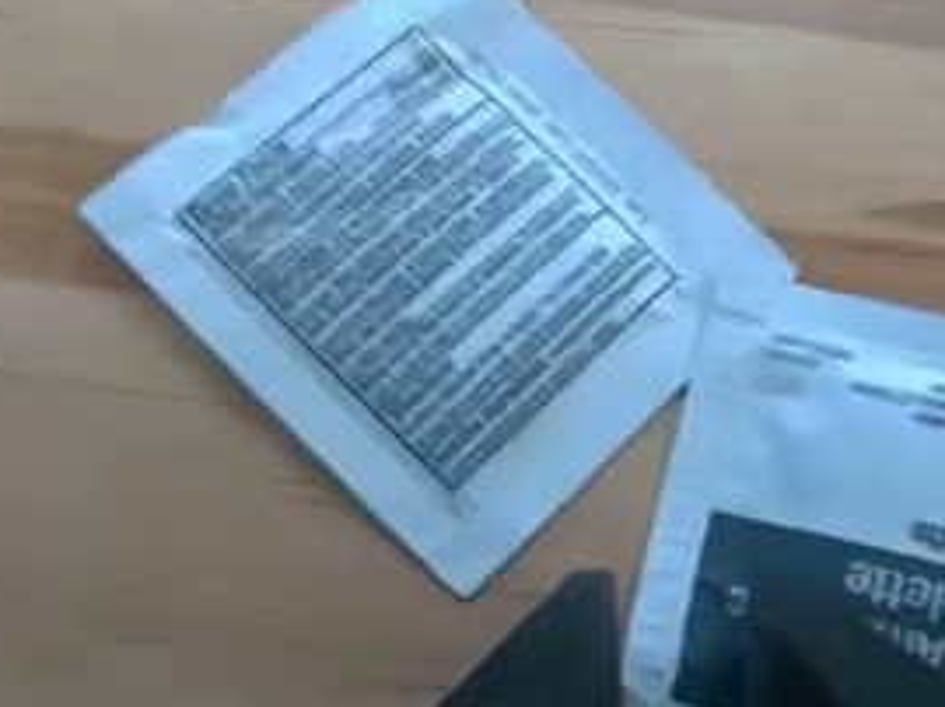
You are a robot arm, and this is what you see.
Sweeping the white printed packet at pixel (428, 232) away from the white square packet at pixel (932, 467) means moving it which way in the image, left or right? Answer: Left
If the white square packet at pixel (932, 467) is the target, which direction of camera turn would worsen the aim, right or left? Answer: Left
